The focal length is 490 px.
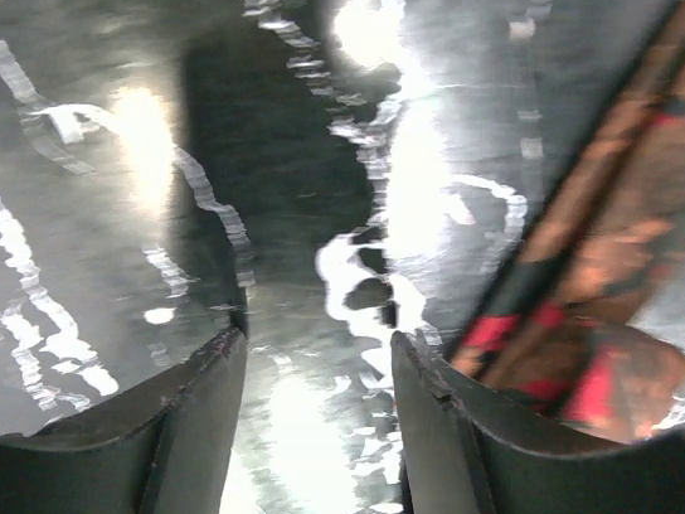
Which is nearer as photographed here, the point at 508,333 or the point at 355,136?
the point at 355,136

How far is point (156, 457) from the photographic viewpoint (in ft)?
0.234

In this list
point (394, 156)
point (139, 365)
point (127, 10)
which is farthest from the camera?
point (139, 365)

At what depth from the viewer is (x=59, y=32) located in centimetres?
10.7

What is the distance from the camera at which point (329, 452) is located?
0.179 m

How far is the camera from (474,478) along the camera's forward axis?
73 mm

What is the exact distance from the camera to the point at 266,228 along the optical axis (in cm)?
13.4

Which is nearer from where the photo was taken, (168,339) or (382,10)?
(382,10)

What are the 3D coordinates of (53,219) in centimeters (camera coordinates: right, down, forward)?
(-7.6, -1.0, 12.6)

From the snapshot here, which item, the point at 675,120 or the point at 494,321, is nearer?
the point at 675,120

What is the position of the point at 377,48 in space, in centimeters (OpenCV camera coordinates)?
(0.8, -4.9, 11.7)

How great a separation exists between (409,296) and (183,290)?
2.66 inches

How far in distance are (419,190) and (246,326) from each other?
6.5 centimetres

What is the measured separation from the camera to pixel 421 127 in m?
0.127

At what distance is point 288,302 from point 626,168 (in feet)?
0.318

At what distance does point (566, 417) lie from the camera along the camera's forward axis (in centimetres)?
12.6

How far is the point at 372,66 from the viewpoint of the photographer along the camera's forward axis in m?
0.118

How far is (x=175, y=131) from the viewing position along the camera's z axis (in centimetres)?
11.9

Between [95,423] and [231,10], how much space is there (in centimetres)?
8.9

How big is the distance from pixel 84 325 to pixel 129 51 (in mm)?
79

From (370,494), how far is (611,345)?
4.54 inches

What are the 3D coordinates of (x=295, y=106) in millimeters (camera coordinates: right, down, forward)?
(-12, -37, 120)

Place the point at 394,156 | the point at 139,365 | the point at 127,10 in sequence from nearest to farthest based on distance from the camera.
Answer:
1. the point at 127,10
2. the point at 394,156
3. the point at 139,365
